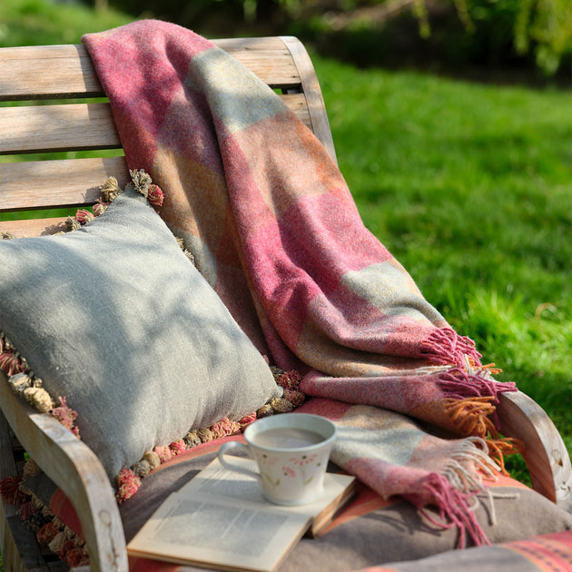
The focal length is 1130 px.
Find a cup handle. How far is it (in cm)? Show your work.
Location: (233, 465)
Endpoints: (222, 444), (256, 478)
Size in pixels = sqrt((256 - 222)**2 + (478 - 444)**2) = 48 px
Actual size ~ 5.1 cm
Depth = focal length * actual size / size in pixels = 1130 * 5.1 / 48 = 120.1 cm
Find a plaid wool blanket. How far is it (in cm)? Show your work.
Location: (304, 268)
Endpoints: (123, 28), (486, 540)
Size in pixels = sqrt((486 - 123)**2 + (540 - 28)**2) = 628 px
Actual size ~ 89.0 cm
Depth = focal length * actual size / size in pixels = 1130 * 89.0 / 628 = 160.1 cm
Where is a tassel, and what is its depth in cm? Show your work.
Location: (448, 508)
Endpoints: (421, 482), (489, 543)
Size in pixels = sqrt((489 - 421)**2 + (543 - 482)**2) = 91 px
Actual size ~ 9.7 cm
Depth = focal length * actual size / size in pixels = 1130 * 9.7 / 91 = 120.5 cm
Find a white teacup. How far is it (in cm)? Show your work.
Location: (287, 456)
Endpoints: (219, 457), (329, 455)
Size in pixels = sqrt((329 - 219)**2 + (457 - 455)**2) = 110 px
Actual size ~ 11.4 cm
Depth = focal length * actual size / size in pixels = 1130 * 11.4 / 110 = 117.1 cm
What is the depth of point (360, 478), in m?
1.24
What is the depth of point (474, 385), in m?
1.35
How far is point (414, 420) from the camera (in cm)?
137.4
